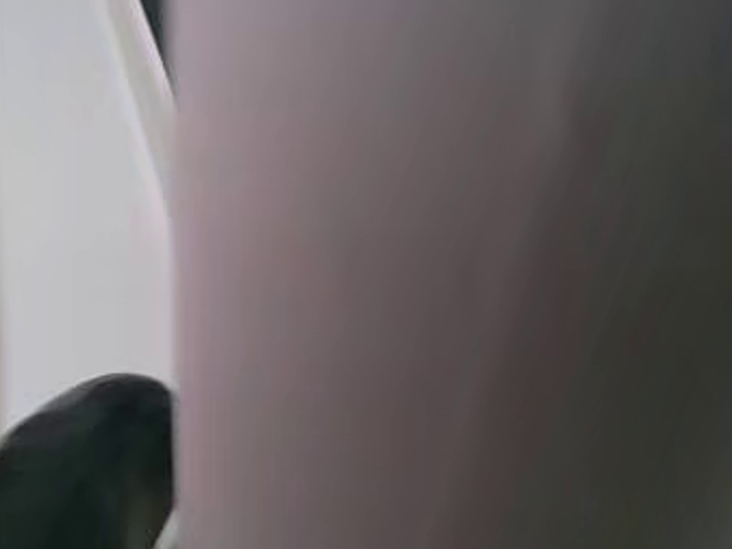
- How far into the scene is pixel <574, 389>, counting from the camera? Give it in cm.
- That's 5.3 centimeters.
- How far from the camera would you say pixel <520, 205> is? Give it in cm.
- The depth is 5.1 centimeters.
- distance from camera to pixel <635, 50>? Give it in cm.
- 4.8 centimeters from the camera.
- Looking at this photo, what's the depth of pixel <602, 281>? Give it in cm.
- 5.1 centimeters, roughly.
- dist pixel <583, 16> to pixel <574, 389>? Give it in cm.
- 2.1 centimeters or so.
